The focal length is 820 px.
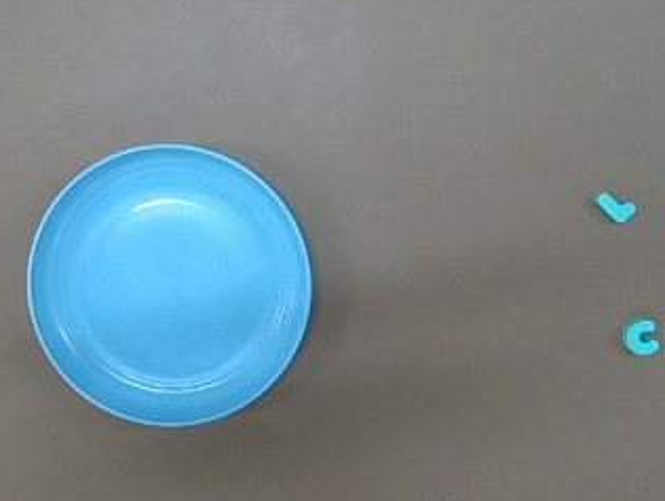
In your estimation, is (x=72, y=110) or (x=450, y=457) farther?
(x=450, y=457)

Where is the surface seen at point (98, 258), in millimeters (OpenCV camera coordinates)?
(-167, 6, 570)

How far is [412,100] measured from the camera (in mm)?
579

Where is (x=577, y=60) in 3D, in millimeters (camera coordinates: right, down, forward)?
(168, -132, 584)

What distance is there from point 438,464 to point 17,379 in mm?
312

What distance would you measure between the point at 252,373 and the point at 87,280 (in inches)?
5.29

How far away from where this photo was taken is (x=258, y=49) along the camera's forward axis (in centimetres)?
56.7

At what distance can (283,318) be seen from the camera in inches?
22.62

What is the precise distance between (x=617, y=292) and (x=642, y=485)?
0.142m

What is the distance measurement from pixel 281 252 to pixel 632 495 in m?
0.310

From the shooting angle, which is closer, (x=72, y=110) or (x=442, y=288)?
(x=72, y=110)

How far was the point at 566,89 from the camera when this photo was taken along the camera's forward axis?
0.587 meters

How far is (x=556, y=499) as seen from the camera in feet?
2.041

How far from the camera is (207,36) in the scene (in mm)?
563

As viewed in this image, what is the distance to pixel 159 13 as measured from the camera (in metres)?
0.558

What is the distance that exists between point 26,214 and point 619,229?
0.422 metres

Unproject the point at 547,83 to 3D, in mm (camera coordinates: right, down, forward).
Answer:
(148, -116, 585)

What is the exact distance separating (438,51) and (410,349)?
211 millimetres

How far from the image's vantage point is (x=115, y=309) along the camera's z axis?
1.883ft

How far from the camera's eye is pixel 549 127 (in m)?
0.589
